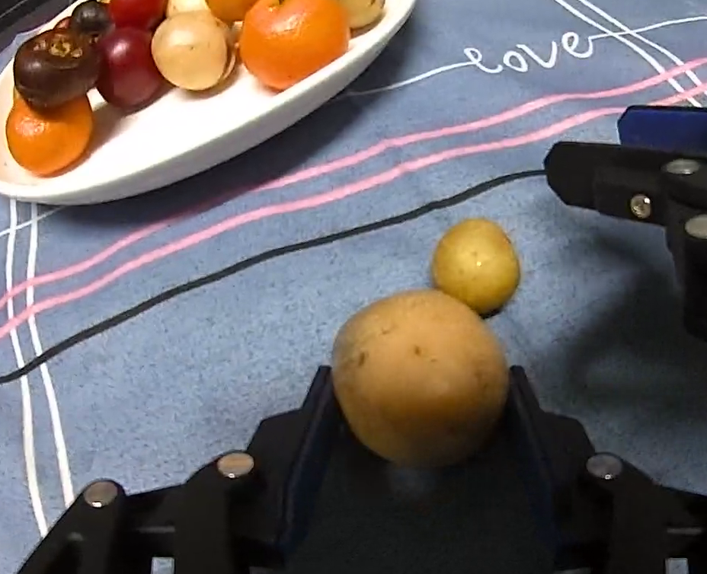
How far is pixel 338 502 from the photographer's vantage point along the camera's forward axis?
115 mm

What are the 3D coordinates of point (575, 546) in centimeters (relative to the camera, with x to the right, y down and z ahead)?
(3.4, 4.3, 6.1)

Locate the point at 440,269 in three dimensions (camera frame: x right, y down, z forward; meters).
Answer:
(0.024, -0.005, 0.126)

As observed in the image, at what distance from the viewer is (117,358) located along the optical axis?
0.143 metres

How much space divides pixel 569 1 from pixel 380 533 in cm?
26.7

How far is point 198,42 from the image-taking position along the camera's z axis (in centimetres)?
17.2

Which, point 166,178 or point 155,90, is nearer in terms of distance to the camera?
point 166,178

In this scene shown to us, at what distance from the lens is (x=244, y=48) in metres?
0.168

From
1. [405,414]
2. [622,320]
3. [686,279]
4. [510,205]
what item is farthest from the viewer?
[510,205]

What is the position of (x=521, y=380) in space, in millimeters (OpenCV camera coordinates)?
(41, 23, 108)

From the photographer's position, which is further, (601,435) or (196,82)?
(196,82)

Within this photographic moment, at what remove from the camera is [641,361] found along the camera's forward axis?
11.8 cm

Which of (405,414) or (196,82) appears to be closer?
(405,414)

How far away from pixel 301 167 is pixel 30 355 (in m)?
0.130

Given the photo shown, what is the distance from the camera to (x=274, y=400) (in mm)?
131

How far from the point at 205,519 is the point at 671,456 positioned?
0.118 m

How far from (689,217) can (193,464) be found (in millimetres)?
137

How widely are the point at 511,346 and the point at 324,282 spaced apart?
0.196 ft

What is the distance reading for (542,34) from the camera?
0.633 feet

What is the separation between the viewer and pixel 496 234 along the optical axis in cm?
12.5

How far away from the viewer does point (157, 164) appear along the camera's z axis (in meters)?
0.135

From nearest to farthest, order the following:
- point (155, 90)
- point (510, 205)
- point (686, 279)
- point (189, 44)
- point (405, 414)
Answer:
point (686, 279)
point (405, 414)
point (510, 205)
point (189, 44)
point (155, 90)

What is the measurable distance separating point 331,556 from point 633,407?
0.093 metres
